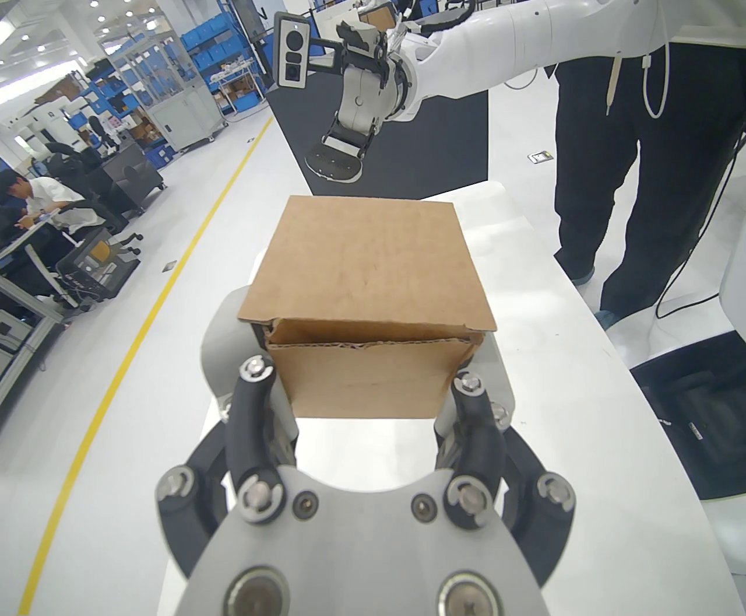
object width the carton located at (x=364, y=267) = 9cm
